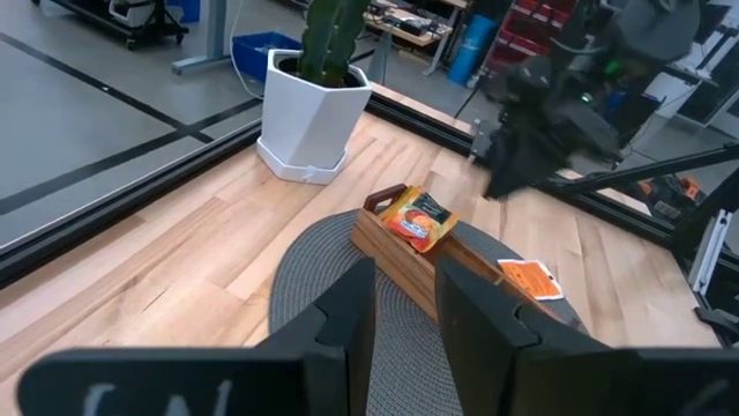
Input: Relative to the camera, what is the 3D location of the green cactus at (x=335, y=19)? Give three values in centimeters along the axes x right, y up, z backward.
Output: -4.1, 21.3, -41.1
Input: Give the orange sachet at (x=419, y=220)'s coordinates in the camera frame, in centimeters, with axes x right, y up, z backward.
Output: 5.3, -1.0, -41.8
